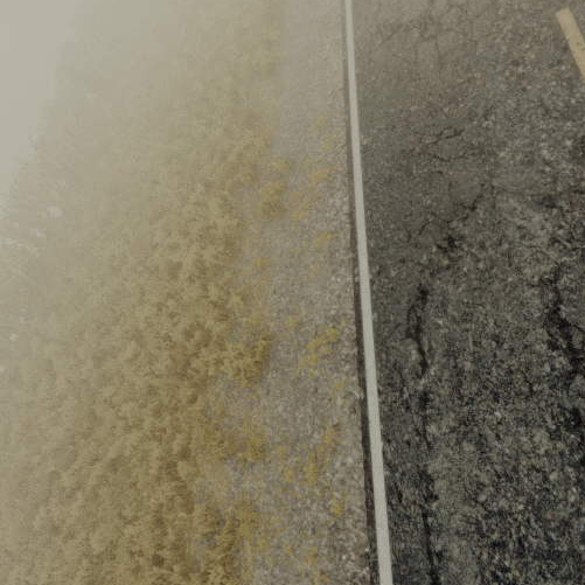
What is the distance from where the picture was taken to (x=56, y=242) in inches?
572

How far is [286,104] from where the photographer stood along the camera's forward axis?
383 inches

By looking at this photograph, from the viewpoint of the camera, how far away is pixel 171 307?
364 inches

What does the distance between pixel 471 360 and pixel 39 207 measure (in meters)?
18.9

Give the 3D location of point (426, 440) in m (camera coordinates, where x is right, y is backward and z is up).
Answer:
(1.75, -5.01, -1.94)

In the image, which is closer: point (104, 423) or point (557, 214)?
point (557, 214)

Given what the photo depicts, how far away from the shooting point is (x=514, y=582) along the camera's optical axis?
407cm

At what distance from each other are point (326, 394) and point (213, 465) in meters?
2.26

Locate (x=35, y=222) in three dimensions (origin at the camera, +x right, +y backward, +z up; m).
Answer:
(-10.61, -15.00, 2.91)

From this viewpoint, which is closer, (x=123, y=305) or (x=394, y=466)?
(x=394, y=466)

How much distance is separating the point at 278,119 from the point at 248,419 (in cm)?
743

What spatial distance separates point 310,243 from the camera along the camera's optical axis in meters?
7.52

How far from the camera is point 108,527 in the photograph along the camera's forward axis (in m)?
7.55

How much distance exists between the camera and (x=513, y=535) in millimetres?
4202

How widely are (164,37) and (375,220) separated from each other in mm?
16385

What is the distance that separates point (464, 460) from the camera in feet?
15.4

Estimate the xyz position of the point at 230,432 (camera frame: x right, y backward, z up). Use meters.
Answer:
(-1.17, -7.00, -2.61)

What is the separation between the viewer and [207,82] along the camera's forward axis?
12288mm

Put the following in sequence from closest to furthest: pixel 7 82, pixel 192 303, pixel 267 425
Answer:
pixel 267 425 < pixel 192 303 < pixel 7 82

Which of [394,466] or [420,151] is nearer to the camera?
[394,466]

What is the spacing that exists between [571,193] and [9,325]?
642 inches

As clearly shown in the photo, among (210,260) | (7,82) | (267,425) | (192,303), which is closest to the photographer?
(267,425)

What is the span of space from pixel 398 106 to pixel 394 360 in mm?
4959
